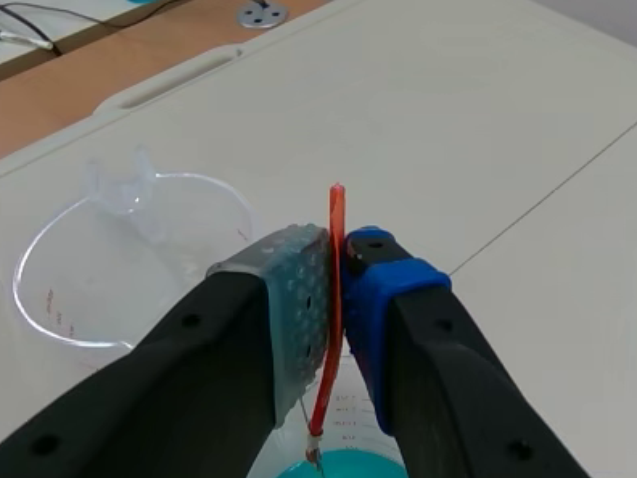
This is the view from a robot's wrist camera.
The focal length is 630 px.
> I need the actual distance from the point at column 118, row 126 to the point at column 375, row 144, not the on-screen one. Report lengths in m. Digits only.
0.178
> I need the actual distance from the point at column 367, row 279 to the point at column 409, row 237, not the on-screen one. Report lengths in m. Digits only.
0.266
> I need the actual distance from the point at column 541, row 432 to the point at column 624, row 50, not the on-screen one. Report lengths in m. Digits only.
0.479
> what is distance of the point at column 409, row 237 to the camera
Report lengths in m. Digits only.
0.369
> Of the point at column 367, row 279 and the point at column 541, row 432, which one is farther from the camera?
point at column 367, row 279
> Quick sanity check: the point at column 214, row 351 more than 0.17 meters out from the camera? Answer yes or no.
No
> How far from the camera would you say the point at column 375, row 144 is? Report lengths in m. Digits only.
0.424
> Camera distance of the point at column 624, row 50? Report lengths in m. Digits only.
0.461
